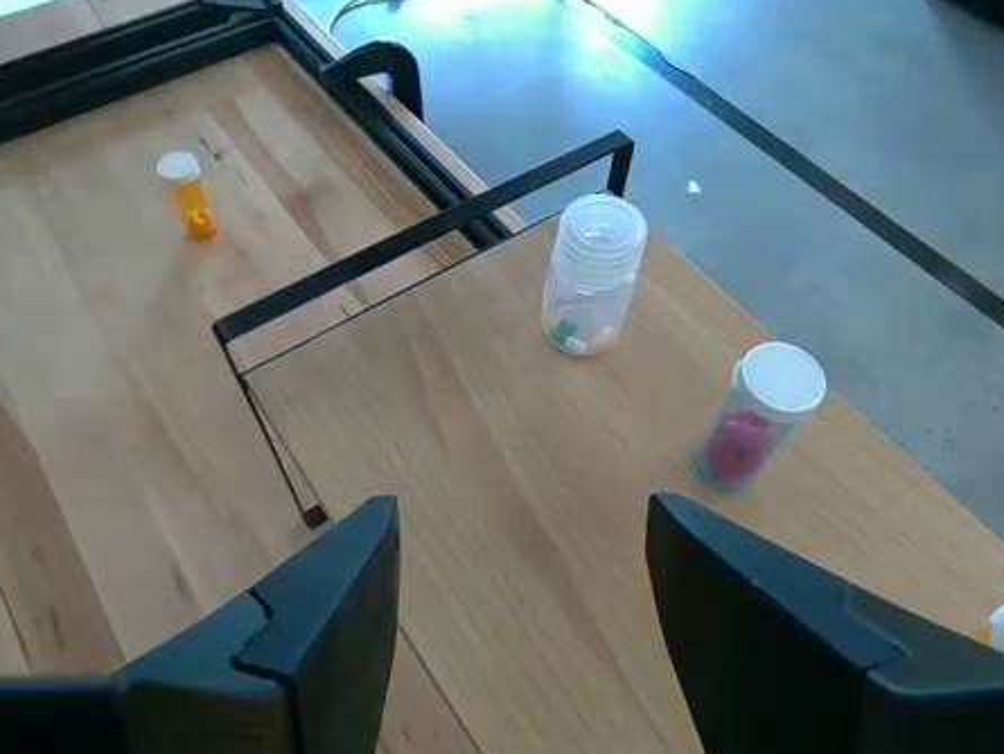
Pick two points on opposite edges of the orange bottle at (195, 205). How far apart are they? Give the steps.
Physical span ≈ 6.3 cm
Edges: (171, 154), (211, 237)
Span in pixels = √((211 − 171)² + (237 − 154)²) = 92 px
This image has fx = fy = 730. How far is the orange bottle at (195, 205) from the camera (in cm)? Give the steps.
Depth = focal length × physical span / span in pixels = 730 × 6.3 / 92 = 50.0 cm
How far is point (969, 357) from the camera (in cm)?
153.9
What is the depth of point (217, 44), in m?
0.644
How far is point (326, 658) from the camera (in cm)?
6.5
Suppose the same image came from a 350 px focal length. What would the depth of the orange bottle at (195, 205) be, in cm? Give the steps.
Depth = focal length × physical span / span in pixels = 350 × 6.3 / 92 = 24.0 cm
